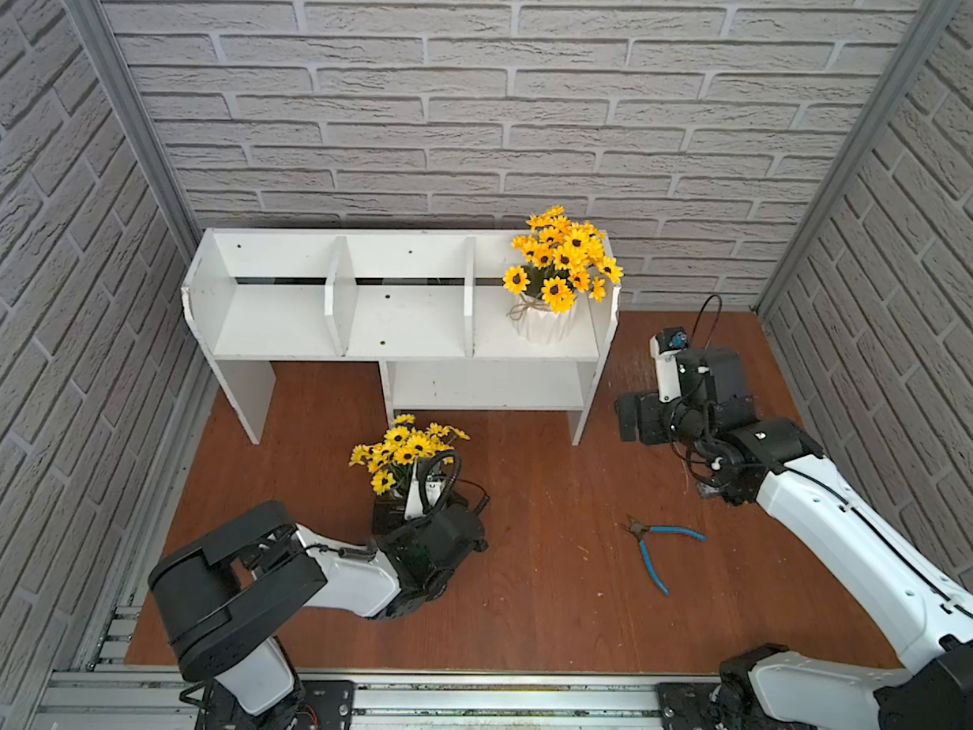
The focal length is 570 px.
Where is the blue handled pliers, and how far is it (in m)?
(640, 532), 0.917 m
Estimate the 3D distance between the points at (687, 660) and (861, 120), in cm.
89.0
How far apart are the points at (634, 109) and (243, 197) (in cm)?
72.3
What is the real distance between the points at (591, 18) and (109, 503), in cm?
104.1
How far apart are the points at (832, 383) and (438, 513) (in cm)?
77.0
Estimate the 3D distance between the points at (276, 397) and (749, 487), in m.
0.827
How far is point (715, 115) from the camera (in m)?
0.953
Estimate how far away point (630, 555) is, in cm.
89.9
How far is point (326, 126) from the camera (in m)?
0.972
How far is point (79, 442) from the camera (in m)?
0.823
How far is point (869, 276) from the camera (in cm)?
95.5
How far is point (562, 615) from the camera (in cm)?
84.1
